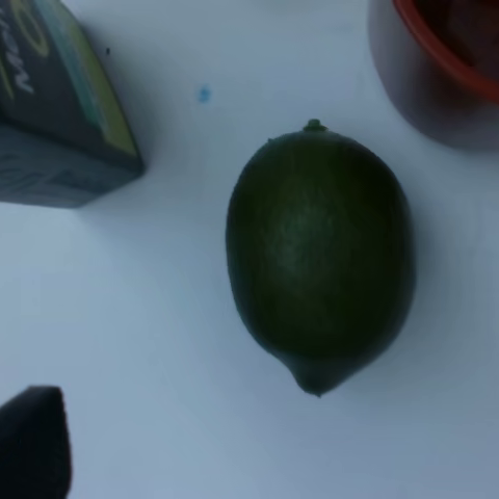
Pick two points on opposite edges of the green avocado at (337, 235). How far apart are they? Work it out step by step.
Real size ≈ 6.4 cm
Edges: (241, 319), (399, 183)
Apparent size = √((399 − 241)² + (319 − 183)²) = 208 px
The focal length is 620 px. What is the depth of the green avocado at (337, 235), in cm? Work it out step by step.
Distance from the camera = focal length × real size / apparent size = 620 × 6.4 / 208 = 19.1 cm
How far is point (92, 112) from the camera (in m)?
0.20
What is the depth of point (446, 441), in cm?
23.3
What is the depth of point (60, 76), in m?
0.18
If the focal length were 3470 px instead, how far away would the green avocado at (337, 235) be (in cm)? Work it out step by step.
Distance from the camera = focal length × real size / apparent size = 3470 × 6.4 / 208 = 106.8 cm
